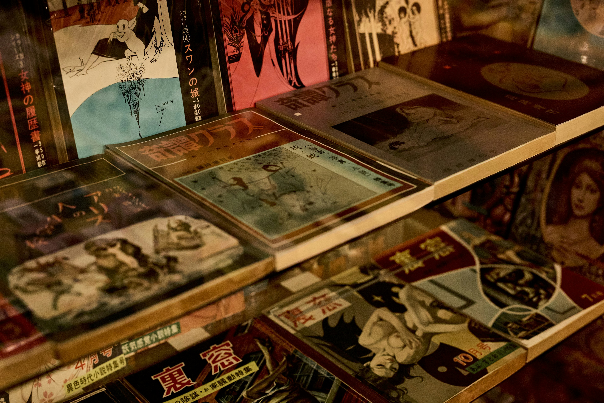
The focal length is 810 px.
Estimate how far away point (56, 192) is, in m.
0.571
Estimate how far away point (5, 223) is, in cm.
53.9
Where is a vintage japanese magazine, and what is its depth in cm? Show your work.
Position in the image: (279, 181)
Endpoints: (110, 145), (421, 205)
Size in pixels = sqrt((421 - 110)^2 + (205 - 145)^2) = 317 px
Actual size ≈ 23.0 cm
Distance from the camera = focal length * actual size / size in pixels = 810 * 23.0 / 317 = 58.8 cm
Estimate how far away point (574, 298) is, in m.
0.802
